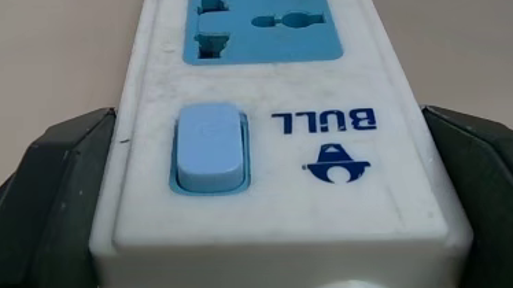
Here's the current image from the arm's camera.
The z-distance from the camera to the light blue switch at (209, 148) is 8.5 cm.
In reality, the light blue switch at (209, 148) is 1.2 cm wide.
